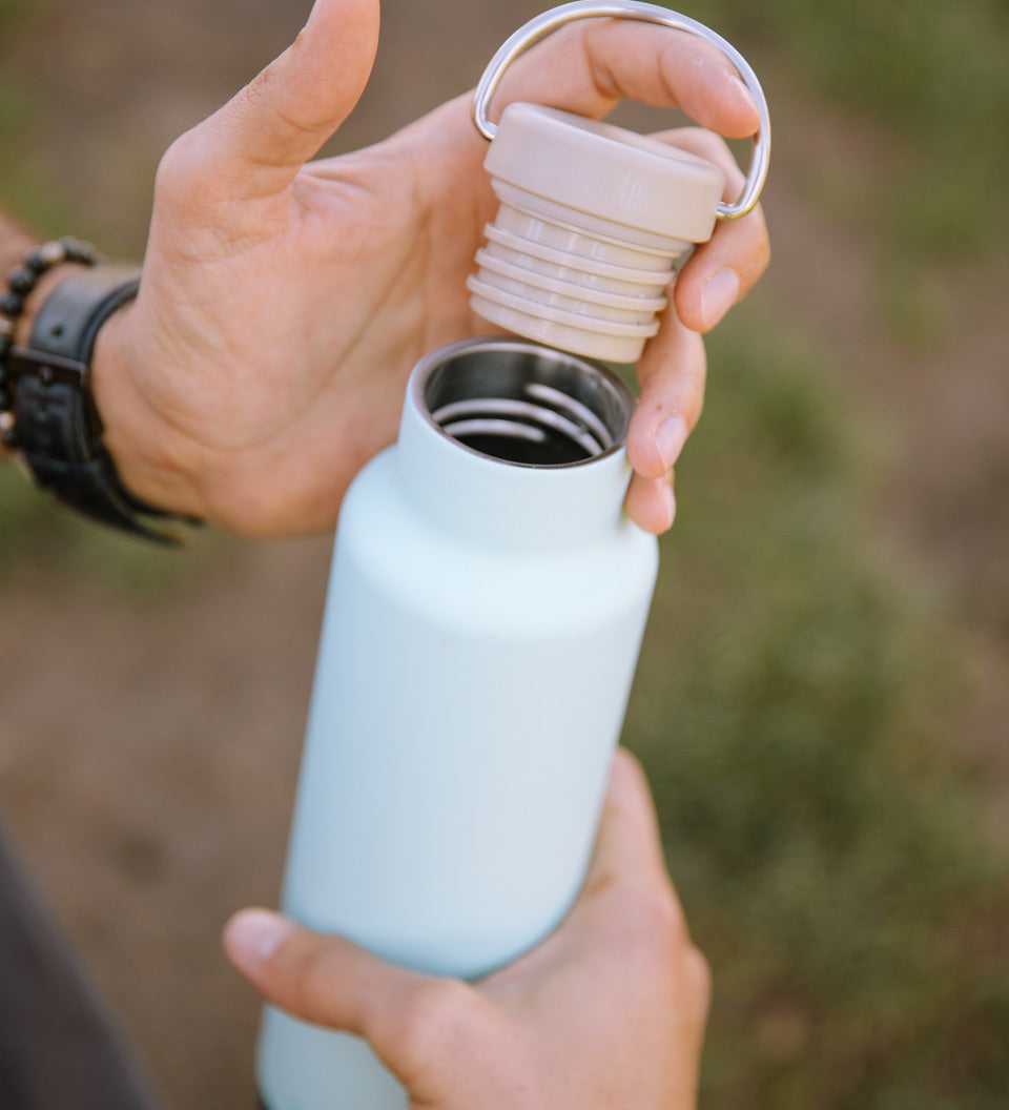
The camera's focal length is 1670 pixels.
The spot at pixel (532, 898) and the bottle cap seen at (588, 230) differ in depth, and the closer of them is the bottle cap seen at (588, 230).
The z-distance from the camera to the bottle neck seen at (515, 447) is 39.5 cm.
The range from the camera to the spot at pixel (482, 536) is 35.5 cm.
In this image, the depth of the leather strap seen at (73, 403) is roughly 45.1 cm.
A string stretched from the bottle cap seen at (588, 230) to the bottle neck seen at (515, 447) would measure 6.7 cm.
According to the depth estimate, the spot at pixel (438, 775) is 37.1 cm from the camera.
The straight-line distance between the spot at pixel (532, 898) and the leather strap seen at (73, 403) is 18.2 cm.
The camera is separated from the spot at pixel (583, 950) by 40.5 cm.
